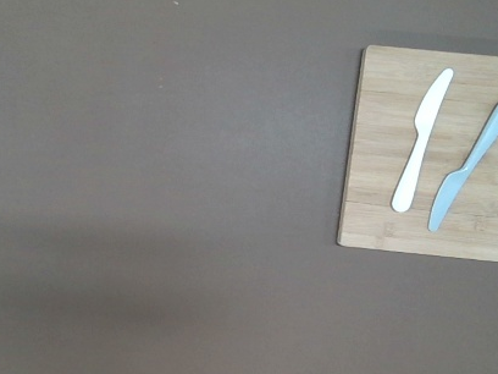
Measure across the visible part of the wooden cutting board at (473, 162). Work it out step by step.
Physical span: about 23.7 cm
Opposite edges: (465, 257), (483, 56)
Apparent span = sqrt((483 - 465)^2 + (257 - 56)^2) = 202 px
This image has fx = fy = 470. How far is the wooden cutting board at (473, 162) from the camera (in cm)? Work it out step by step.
Depth = focal length * physical span / apparent span = 470 * 23.7 / 202 = 55.1 cm
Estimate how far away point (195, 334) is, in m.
0.621
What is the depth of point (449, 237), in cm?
57.7
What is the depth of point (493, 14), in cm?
55.0
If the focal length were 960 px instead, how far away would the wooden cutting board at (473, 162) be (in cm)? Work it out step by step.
Depth = focal length * physical span / apparent span = 960 * 23.7 / 202 = 112.6 cm
